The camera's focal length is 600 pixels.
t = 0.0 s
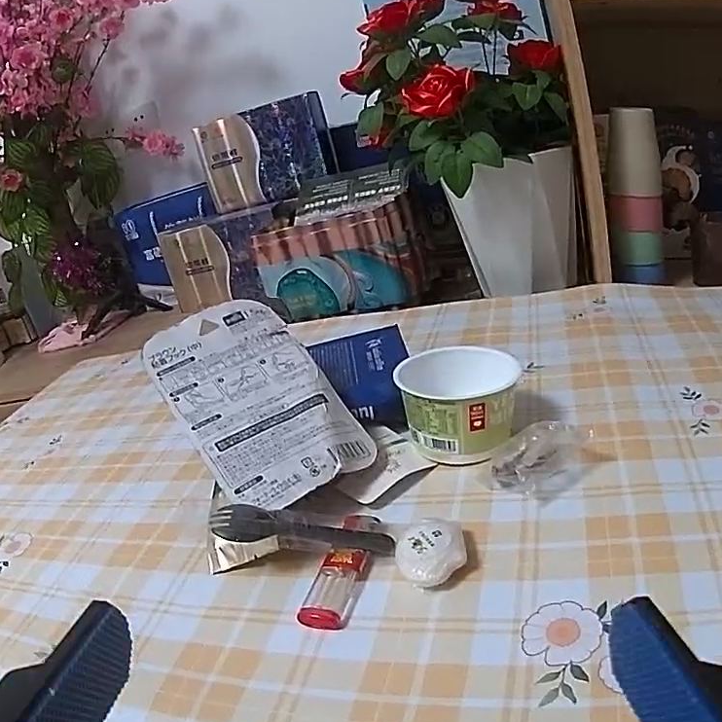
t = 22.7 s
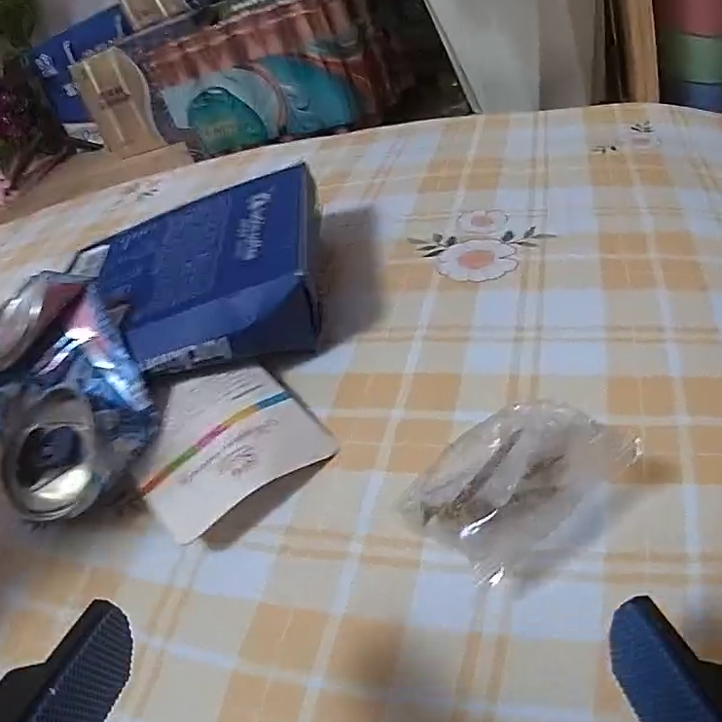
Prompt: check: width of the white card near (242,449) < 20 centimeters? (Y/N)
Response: Y

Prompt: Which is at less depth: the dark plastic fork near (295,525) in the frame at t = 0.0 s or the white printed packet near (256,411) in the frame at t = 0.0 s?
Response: The dark plastic fork

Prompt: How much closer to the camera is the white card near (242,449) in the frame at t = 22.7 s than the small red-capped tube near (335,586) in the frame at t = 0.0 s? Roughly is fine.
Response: 10 centimeters

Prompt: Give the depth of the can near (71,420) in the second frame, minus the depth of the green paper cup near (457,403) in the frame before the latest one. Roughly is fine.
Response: -16 centimeters

